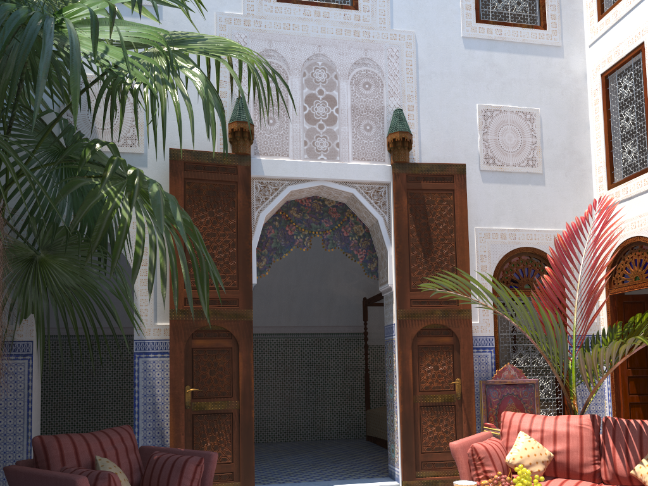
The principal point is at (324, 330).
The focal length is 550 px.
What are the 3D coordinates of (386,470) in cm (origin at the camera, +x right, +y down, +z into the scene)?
(53, 119, 473)

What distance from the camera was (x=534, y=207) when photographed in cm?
452

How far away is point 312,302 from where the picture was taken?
22.8ft

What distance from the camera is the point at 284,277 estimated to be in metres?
6.90

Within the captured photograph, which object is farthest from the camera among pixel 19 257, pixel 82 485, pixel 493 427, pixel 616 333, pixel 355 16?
pixel 355 16

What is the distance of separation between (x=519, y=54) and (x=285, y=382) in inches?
166

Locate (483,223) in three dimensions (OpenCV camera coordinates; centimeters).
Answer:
(128, -86, 443)

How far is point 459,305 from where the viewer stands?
4.21 m

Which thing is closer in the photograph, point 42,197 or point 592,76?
point 42,197

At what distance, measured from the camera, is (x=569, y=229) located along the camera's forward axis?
374cm

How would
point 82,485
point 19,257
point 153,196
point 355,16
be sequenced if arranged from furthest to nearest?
point 355,16, point 19,257, point 153,196, point 82,485

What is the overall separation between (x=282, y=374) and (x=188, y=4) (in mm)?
4031

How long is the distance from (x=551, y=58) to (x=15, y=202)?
14.3 ft

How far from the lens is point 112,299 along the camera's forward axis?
6.49 metres

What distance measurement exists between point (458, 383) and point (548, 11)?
10.7 feet

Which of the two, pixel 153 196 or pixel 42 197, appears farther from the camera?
pixel 42 197

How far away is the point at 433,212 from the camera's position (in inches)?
167

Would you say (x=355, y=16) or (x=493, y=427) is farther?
(x=355, y=16)

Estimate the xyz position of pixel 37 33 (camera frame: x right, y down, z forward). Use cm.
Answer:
(-96, -100, 186)

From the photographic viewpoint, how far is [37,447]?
2.64m

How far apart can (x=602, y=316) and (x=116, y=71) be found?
155 inches

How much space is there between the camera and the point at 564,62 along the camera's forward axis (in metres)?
4.67

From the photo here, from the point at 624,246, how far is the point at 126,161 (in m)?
3.78
